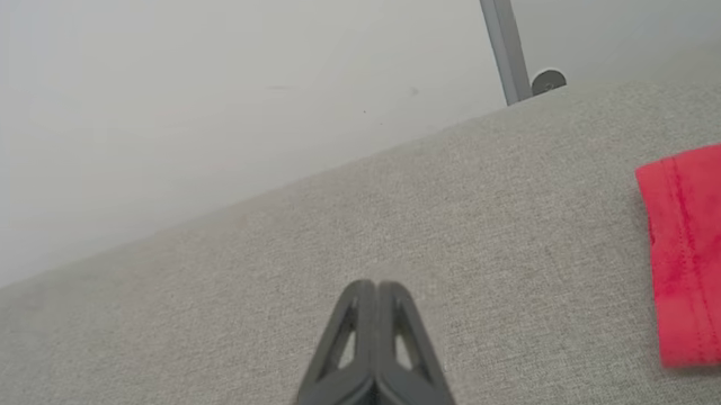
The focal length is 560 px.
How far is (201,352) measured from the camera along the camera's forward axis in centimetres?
32.3

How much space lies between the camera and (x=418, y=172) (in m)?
0.404

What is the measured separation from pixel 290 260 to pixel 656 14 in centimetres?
60.5

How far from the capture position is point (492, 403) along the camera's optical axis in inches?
9.07

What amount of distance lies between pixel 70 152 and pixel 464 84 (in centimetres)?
50.7

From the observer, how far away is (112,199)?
761 millimetres

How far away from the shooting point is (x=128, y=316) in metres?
0.388

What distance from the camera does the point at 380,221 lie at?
14.35 inches

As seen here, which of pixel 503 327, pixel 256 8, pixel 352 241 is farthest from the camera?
pixel 256 8

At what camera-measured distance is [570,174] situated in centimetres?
33.0

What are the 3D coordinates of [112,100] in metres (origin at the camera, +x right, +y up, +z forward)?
(-0.303, 0.124, 0.684)

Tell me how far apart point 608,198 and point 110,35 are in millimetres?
572

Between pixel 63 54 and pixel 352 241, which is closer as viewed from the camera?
pixel 352 241

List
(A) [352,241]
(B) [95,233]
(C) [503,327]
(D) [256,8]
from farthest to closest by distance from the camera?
(B) [95,233] > (D) [256,8] > (A) [352,241] > (C) [503,327]

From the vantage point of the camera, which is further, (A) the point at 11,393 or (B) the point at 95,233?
(B) the point at 95,233

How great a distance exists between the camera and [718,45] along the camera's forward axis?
0.412 m

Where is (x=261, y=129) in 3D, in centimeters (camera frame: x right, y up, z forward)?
(-12.4, 9.1, 70.4)

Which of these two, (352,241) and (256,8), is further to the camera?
(256,8)

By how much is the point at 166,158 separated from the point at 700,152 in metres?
0.621

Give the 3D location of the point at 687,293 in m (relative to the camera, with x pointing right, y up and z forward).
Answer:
(0.130, -0.036, 0.221)

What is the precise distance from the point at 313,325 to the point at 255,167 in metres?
0.454

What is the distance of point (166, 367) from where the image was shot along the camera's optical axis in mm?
324

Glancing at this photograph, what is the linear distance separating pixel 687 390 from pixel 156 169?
0.666 metres
